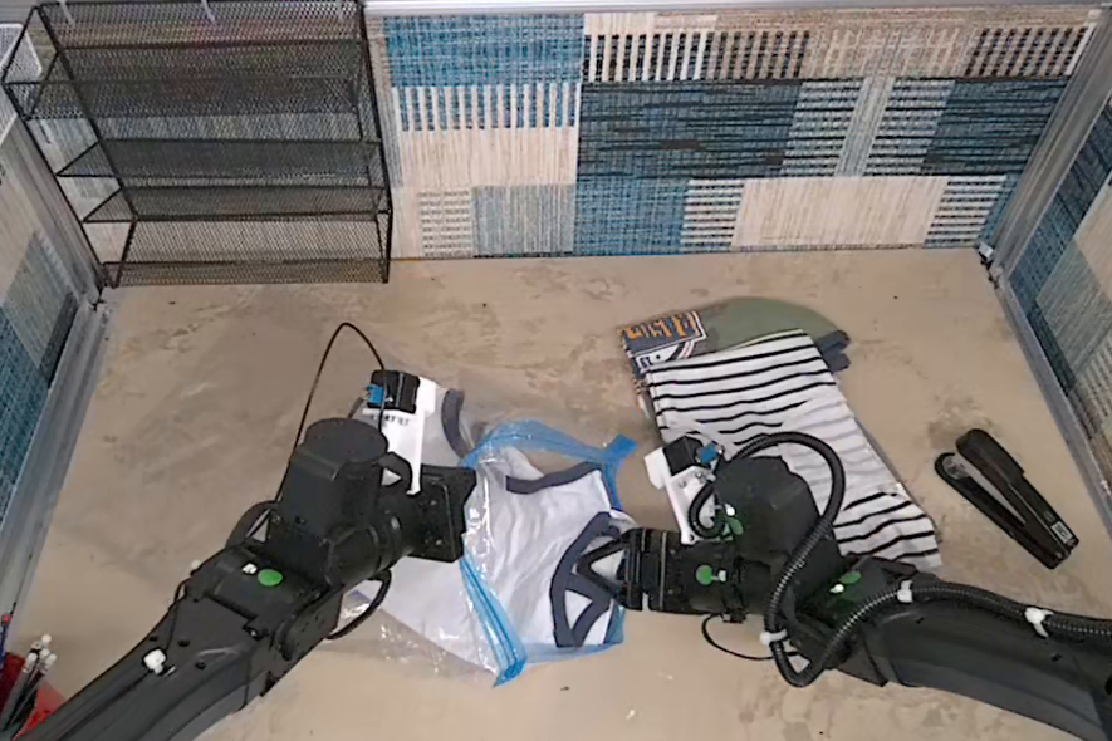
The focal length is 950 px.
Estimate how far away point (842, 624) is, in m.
0.639
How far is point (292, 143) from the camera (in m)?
1.128
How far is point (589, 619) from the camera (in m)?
0.872
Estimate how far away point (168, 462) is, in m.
1.047
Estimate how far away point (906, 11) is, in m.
1.006
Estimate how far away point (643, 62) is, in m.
1.056
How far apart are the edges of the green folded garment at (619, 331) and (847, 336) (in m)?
0.265
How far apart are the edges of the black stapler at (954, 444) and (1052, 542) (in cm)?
12.7
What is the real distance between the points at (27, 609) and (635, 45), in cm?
86.6
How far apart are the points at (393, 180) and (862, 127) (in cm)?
56.4
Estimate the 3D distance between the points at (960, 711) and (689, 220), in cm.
64.2
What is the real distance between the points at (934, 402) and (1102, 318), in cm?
20.7
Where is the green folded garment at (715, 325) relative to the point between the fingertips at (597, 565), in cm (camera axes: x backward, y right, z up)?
-25.9, 16.2, 22.6
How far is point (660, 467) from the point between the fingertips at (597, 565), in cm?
11.3
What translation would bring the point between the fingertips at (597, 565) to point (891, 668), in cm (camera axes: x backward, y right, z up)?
24.0, 17.1, -1.5
